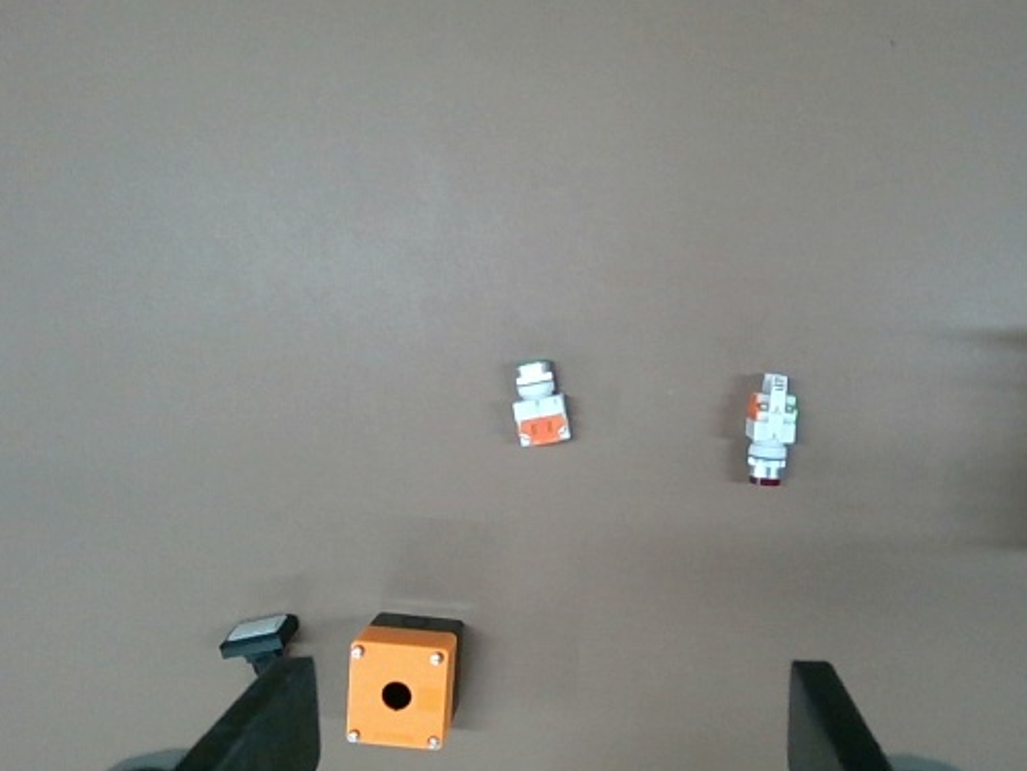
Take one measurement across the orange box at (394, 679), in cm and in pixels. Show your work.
Real span ≈ 7.7 cm
Endpoints: (350, 676), (455, 685)
Span in pixels = sqrt((455 - 350)^2 + (685 - 676)^2) = 105 px
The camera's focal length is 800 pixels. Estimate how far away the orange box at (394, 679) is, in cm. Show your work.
Depth = focal length * real span / span in pixels = 800 * 7.7 / 105 = 58.7 cm
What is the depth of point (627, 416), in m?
0.63
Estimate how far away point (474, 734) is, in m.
0.65
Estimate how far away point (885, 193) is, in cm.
61.1
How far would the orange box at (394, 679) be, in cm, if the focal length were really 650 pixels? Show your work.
Depth = focal length * real span / span in pixels = 650 * 7.7 / 105 = 47.7 cm
